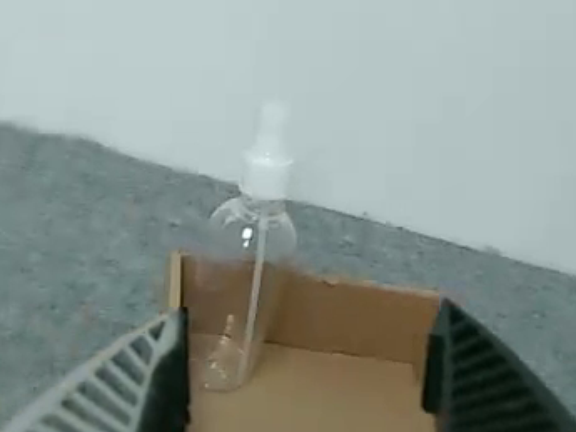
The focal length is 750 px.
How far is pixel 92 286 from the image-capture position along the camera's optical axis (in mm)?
418

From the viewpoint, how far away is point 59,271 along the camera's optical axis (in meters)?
0.421

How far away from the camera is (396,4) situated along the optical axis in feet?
1.619

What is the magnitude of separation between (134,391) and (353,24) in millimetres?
433

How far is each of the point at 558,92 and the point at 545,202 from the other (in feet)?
0.290

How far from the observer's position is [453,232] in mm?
594

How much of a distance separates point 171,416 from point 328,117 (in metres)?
0.445

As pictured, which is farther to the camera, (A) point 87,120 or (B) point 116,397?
(A) point 87,120

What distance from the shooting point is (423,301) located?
40.6 centimetres

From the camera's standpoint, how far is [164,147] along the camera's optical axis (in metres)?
0.573

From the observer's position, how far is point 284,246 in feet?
1.178

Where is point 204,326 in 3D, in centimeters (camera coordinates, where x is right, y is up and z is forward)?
(-4.2, -5.5, 37.6)

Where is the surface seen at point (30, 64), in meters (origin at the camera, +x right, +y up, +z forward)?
(-0.185, 0.109, 0.540)

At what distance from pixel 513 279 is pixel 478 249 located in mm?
40

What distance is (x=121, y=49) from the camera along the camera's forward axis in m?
0.530

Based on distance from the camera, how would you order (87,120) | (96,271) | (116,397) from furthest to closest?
(87,120) → (96,271) → (116,397)

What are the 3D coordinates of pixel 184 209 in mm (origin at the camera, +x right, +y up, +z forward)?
(-69, 4, 502)

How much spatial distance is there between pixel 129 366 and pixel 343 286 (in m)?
0.289

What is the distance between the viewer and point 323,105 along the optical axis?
54.1cm

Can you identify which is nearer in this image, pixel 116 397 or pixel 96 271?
pixel 116 397

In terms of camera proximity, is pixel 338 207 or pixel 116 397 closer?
pixel 116 397

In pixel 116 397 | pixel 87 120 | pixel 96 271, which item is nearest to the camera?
pixel 116 397

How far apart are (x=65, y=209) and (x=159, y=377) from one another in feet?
1.239
